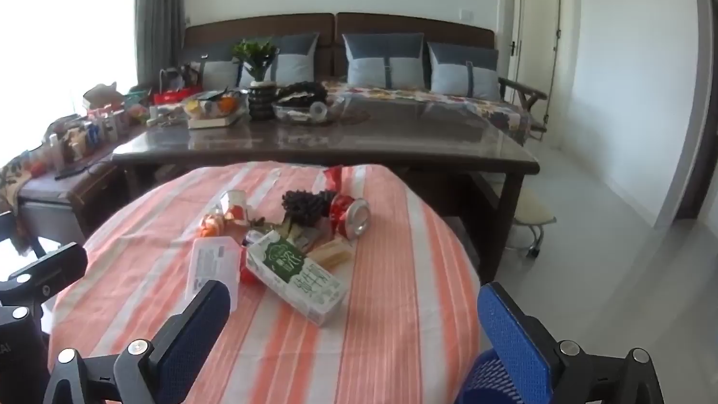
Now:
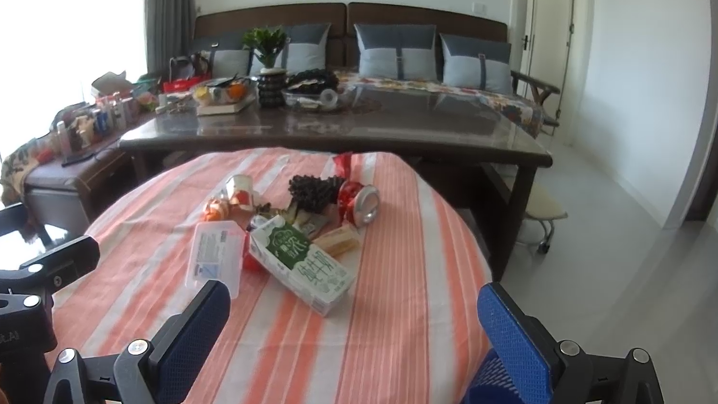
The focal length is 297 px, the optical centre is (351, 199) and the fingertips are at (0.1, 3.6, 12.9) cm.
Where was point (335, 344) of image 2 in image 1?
[331, 353]
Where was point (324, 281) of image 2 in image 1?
[319, 293]
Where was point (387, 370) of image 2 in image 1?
[382, 375]
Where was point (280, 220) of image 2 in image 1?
[275, 235]
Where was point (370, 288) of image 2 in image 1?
[363, 297]
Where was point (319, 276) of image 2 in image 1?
[313, 288]
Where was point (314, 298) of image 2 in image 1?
[310, 309]
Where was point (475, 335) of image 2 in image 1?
[464, 339]
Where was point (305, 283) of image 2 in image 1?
[300, 295]
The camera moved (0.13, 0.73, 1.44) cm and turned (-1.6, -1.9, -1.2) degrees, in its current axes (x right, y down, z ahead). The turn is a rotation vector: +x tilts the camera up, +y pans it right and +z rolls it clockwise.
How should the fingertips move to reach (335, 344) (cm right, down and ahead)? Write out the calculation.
In image 1: (331, 353)
Lens distortion: too large to triangulate
Depth ~ 26.8 cm
Right of the camera ~ -1.6 cm
Down from the camera ~ 14.4 cm
From the fingertips = (right, down, depth) - fingertips = (-1.6, 14.4, 26.8) - (0.1, 3.6, 12.9) = (-1.7, 10.8, 13.9) cm
Between the fingers? no
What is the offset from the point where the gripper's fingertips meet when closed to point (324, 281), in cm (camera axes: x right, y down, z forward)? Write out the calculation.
In image 1: (319, 293)
Lens distortion: small
Without the rotation = (319, 293) rotated by (1.6, 1.9, 1.2) degrees = (327, 283)
Shift in x = 327 - 324 = 3 px, too small to triangulate
Depth ~ 29.0 cm
Right of the camera ~ -2.8 cm
Down from the camera ~ 8.3 cm
From the fingertips = (right, down, depth) - fingertips = (-2.8, 8.3, 29.0) - (0.1, 3.6, 12.9) = (-2.9, 4.7, 16.1) cm
Between the fingers? no
